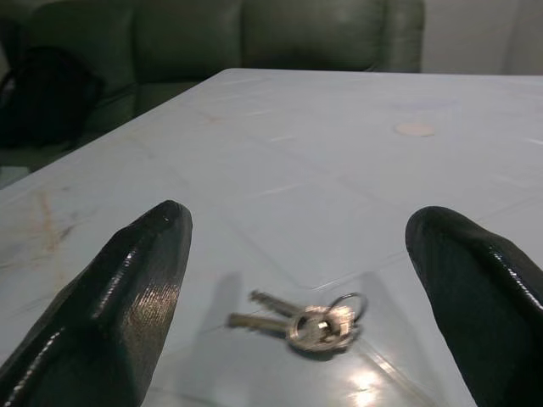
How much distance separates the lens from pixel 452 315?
3.15 inches

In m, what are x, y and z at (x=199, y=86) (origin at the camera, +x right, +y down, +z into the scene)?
(-0.146, -0.226, 0.703)

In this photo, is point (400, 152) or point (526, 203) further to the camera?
point (400, 152)

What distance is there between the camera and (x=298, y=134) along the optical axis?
0.419 metres

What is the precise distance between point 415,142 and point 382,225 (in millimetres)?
179

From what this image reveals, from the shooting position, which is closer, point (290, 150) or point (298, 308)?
point (298, 308)

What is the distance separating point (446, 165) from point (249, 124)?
0.801 ft

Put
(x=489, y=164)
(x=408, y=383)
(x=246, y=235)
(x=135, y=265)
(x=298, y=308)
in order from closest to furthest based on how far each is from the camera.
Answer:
(x=135, y=265) → (x=408, y=383) → (x=298, y=308) → (x=246, y=235) → (x=489, y=164)

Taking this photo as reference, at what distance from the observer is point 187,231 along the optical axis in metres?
0.100

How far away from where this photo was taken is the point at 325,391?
0.144 metres

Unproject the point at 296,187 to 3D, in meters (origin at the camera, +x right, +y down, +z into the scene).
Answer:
(0.022, -0.009, 0.300)

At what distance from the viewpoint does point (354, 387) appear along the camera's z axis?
14.5 centimetres

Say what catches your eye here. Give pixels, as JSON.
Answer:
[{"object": "ring", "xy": [363, 305]}]

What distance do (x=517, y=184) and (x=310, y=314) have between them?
0.231 m

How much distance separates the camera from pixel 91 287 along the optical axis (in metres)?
0.060

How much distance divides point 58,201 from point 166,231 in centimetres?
26.2

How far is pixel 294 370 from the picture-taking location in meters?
0.153

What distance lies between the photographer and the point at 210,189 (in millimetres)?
302
